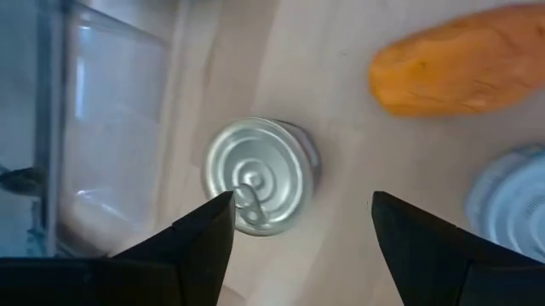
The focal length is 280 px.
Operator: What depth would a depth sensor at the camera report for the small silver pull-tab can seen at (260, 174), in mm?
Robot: 189 mm
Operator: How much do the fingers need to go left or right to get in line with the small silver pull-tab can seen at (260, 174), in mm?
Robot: 21 mm to the left
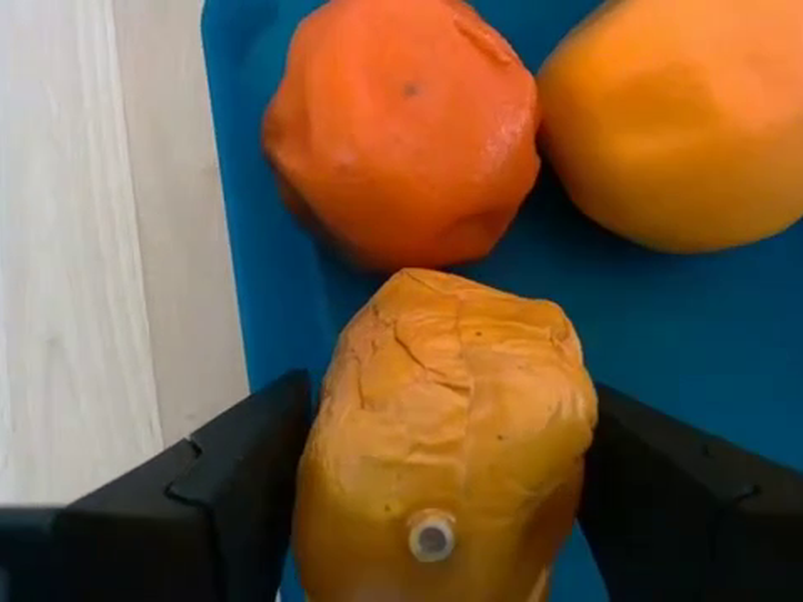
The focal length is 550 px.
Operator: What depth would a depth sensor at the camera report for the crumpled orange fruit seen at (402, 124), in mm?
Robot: 111 mm
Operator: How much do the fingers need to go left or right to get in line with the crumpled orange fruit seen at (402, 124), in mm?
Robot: 6 mm to the left
